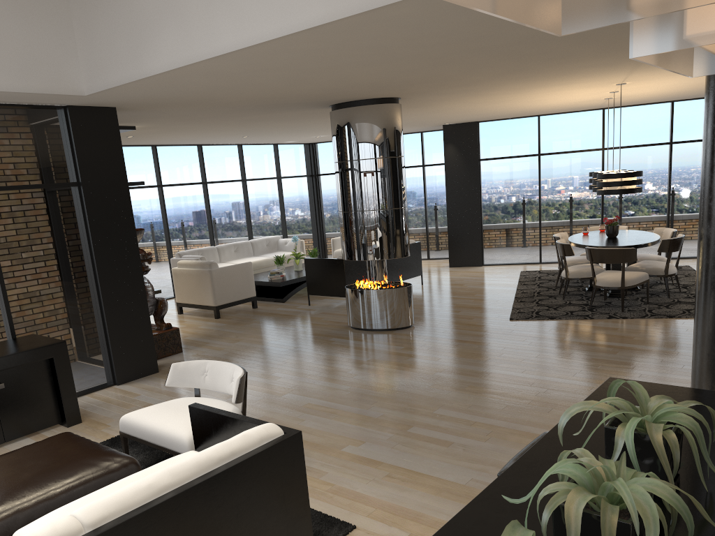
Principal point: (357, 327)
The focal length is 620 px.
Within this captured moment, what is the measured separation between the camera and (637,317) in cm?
726

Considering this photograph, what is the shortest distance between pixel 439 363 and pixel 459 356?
1.03 feet

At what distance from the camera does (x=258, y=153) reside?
12.8 metres

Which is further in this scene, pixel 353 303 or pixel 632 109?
pixel 632 109

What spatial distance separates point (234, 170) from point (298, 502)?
10.5 meters

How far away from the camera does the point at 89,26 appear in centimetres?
499

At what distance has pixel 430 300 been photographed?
930 centimetres

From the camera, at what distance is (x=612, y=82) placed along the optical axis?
24.2 feet

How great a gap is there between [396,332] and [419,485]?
3.87 metres

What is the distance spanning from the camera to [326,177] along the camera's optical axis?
14.0 meters

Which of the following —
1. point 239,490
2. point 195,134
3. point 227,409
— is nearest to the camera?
point 239,490

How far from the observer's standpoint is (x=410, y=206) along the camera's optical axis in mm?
13579

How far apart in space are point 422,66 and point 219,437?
144 inches

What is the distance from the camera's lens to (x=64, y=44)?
5091 millimetres

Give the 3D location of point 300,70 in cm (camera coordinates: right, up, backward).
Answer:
(-45, 204, -490)

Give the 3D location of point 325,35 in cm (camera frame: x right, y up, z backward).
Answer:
(-20, 181, -383)

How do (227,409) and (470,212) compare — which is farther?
(470,212)

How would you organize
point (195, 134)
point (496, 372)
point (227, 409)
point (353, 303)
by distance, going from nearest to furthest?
point (227, 409) < point (496, 372) < point (353, 303) < point (195, 134)

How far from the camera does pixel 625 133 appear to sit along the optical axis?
35.8ft

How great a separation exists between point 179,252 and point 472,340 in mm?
6351

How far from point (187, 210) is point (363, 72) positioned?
7087 mm

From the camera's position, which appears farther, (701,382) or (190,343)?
(190,343)

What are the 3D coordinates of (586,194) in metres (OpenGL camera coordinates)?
(4.21, 2.45, -11.36)
